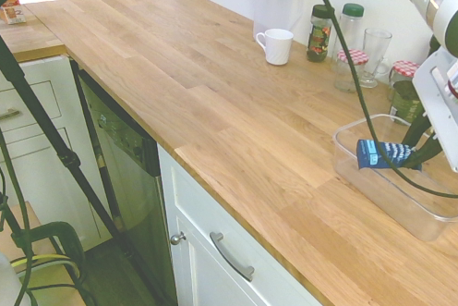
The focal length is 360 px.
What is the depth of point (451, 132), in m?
0.494
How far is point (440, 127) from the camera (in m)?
0.516
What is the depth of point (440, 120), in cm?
51.8
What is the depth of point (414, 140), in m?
0.593
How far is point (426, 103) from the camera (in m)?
0.556
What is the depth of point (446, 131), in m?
0.504
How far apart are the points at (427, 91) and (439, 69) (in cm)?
3.7
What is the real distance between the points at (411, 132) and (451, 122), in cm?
9.8
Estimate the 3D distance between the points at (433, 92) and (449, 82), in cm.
4.6
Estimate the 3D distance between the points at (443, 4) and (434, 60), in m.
0.194
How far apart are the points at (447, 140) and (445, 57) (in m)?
0.127
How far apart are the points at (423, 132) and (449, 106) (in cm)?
7.9
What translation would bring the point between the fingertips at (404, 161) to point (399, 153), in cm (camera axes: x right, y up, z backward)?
-0.9, 1.4, 0.0
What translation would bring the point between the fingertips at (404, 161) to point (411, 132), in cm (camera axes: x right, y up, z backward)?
0.2, 4.8, 2.4
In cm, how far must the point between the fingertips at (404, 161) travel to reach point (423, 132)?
6.3
